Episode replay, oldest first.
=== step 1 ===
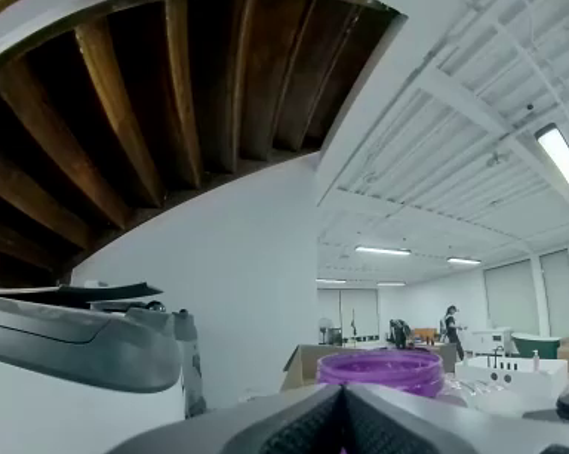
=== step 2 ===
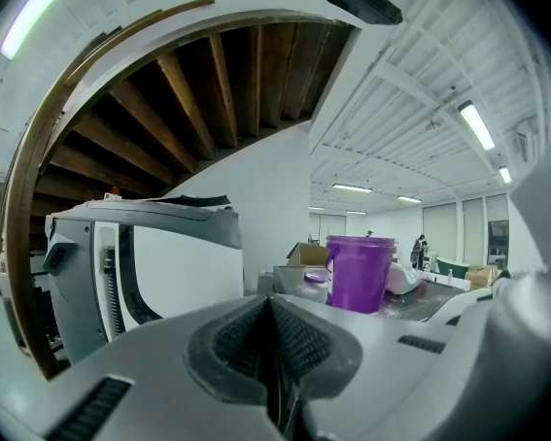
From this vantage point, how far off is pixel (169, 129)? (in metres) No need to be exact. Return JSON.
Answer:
{"answer_m": 0.9}
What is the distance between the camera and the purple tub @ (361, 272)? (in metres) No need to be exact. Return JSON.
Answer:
{"answer_m": 0.3}
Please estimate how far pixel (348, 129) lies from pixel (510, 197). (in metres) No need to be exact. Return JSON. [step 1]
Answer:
{"answer_m": 2.6}
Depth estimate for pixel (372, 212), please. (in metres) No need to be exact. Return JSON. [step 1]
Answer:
{"answer_m": 2.9}
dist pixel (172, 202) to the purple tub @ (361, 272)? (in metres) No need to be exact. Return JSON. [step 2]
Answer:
{"answer_m": 0.5}
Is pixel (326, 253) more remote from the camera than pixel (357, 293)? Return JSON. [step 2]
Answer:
{"answer": true}
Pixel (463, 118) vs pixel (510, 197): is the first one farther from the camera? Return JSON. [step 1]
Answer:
{"answer": false}
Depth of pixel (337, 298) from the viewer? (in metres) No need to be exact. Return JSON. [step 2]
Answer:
{"answer_m": 0.3}
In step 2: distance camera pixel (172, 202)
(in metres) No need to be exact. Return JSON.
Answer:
{"answer_m": 0.4}
